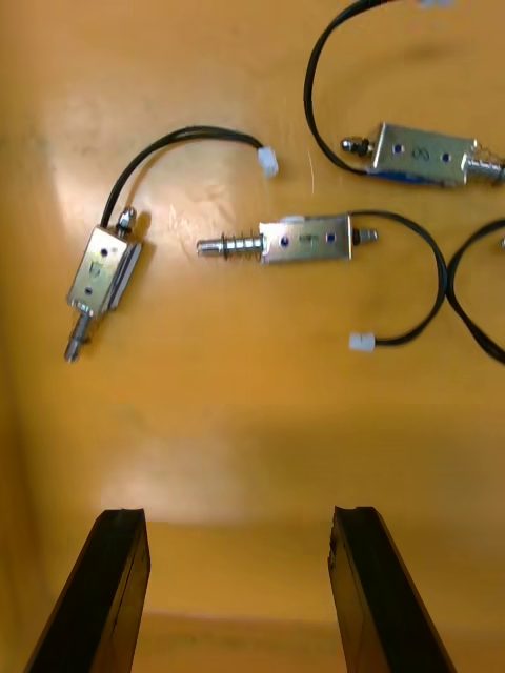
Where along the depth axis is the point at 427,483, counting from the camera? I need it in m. I'd say 0.165 metres.
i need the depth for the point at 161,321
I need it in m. Looks like 0.162 metres.
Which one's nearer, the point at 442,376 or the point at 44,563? The point at 442,376 is closest.
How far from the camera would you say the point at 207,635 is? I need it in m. 0.184 metres, roughly.
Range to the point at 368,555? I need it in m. Roughly 0.084 metres.
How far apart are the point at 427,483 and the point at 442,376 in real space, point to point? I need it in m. Close to 0.045 metres.
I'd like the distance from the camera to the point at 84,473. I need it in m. Looks like 0.181 metres.
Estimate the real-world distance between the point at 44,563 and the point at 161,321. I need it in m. Somewhere around 0.133 metres.
